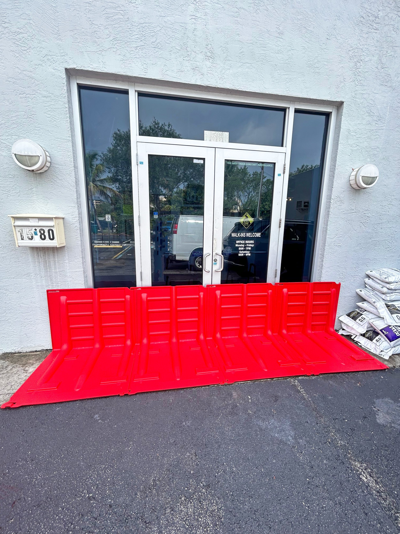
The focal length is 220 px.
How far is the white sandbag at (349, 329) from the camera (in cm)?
348.8
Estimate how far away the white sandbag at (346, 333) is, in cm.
354.3
